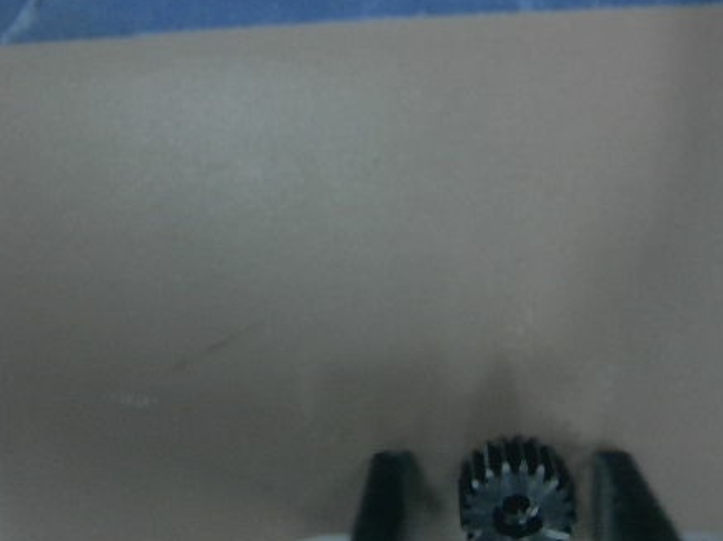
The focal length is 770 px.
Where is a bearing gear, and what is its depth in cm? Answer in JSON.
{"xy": [515, 500], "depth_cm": 13.7}
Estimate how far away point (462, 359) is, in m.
0.147
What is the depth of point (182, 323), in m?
0.146
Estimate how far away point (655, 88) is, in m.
0.136
